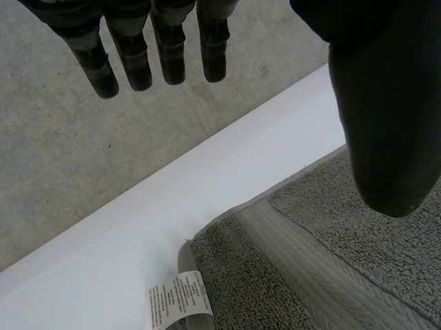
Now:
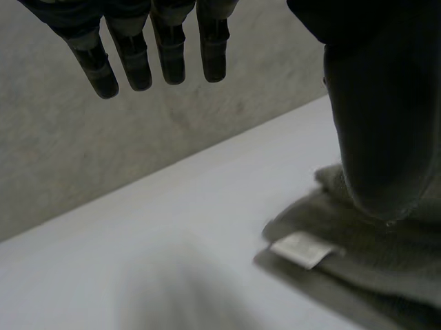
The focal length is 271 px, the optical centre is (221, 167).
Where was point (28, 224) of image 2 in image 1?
[63, 225]
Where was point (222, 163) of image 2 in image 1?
[261, 129]
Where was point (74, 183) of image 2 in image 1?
[102, 175]
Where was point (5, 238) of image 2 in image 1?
[42, 242]
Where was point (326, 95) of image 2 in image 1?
hidden
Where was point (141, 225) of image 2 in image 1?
[190, 205]
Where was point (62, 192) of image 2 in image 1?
[92, 186]
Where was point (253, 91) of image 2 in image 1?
[276, 50]
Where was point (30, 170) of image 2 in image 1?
[56, 167]
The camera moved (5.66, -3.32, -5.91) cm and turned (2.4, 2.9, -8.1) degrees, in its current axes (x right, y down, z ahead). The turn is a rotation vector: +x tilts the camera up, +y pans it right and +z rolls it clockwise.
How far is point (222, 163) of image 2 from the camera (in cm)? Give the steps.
Match in image 1: (261, 129)
Lens distortion: small
Without the rotation = (261, 129) rotated by (-2.4, -2.9, 8.1) degrees = (251, 146)
Shift in x = 251 - 222 = 29 px
Pixels from centre = 251 - 221 = 30 px
Depth = (focal length * move right - pixels from centre * move ahead) / shift = (271 * 5.66 - 30 * (-5.91)) / 29 = (1533.86 - (-177.3)) / 29 = 1711.16 / 29 = 59.0 cm
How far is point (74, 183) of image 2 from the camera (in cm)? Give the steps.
Match in image 1: (102, 175)
Lens distortion: small
Without the rotation = (102, 175) rotated by (-2.4, -2.9, 8.1) degrees = (84, 168)
Shift in y = 168 - 183 = -15 px
Pixels from centre = 168 - 167 = 1 px
Depth = (focal length * move down - pixels from centre * move ahead) / shift = (271 * (-3.32) - 1 * (-5.91)) / (-15) = (-899.72 - (-5.91)) / (-15) = -893.81 / (-15) = 59.6 cm
